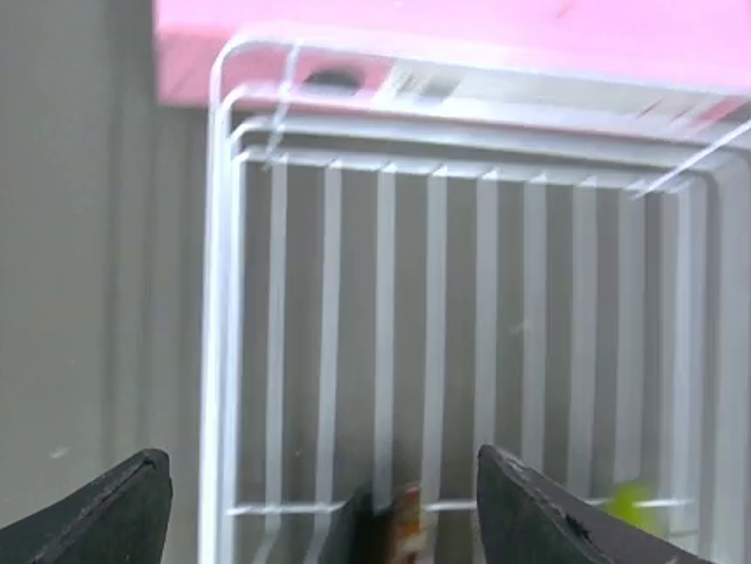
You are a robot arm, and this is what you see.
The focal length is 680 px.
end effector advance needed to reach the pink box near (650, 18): 0.29 meters
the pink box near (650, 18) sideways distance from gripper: Right: 0.17 meters
